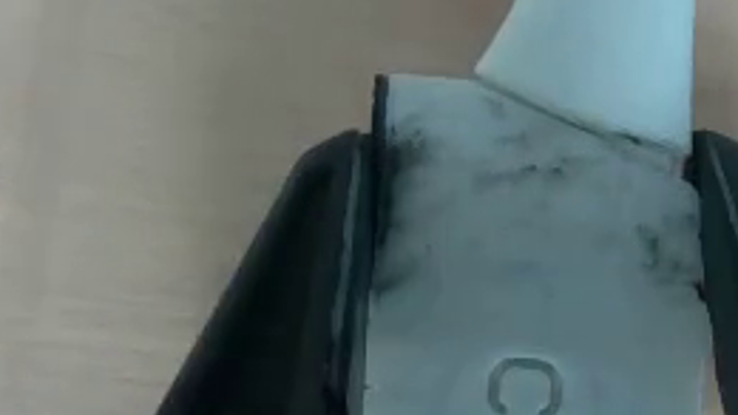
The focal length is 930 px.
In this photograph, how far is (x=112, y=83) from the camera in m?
0.176

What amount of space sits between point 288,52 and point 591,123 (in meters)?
0.071

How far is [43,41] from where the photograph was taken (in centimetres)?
18.0

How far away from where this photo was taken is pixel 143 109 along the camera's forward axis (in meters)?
0.174

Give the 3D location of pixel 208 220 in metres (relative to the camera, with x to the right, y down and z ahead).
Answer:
(-0.028, 0.002, 0.168)

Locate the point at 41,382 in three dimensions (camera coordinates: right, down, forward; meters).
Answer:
(-0.056, 0.030, 0.166)

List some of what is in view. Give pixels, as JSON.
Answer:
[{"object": "knife", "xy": [540, 345]}]

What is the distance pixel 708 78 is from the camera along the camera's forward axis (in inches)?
6.28

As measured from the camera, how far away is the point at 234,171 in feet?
0.555

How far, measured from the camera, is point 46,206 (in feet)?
0.567

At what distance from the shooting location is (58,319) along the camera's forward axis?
0.168m

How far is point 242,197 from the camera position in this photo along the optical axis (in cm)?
16.8
